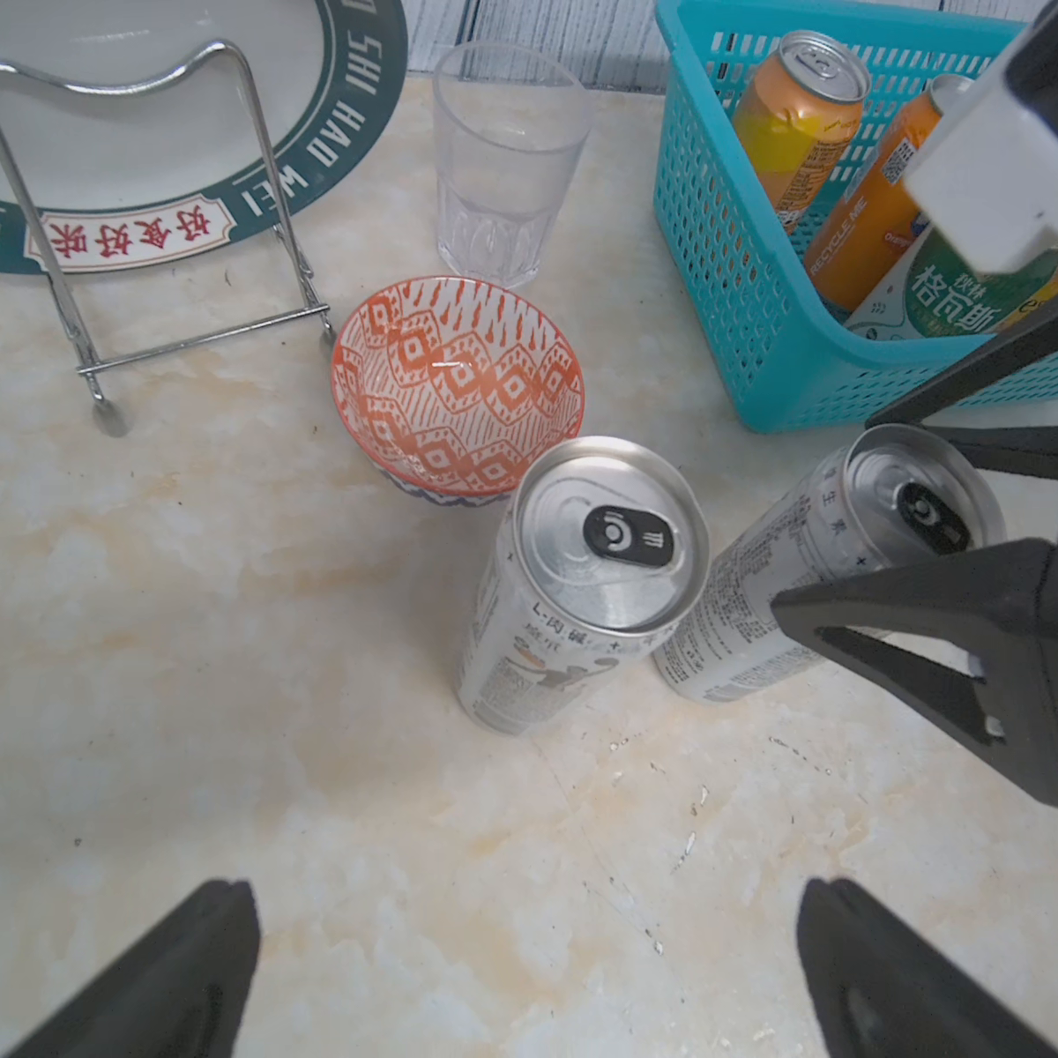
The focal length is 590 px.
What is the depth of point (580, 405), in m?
0.273
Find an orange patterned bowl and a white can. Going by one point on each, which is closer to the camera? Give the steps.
Orange patterned bowl: at (458, 380), depth ≈ 31.6 cm
White can: at (892, 501), depth ≈ 17.6 cm
Compare the depths: 17.6 < 31.6
Closer to the camera: white can
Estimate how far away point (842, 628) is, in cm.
16.9
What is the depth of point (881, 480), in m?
0.178
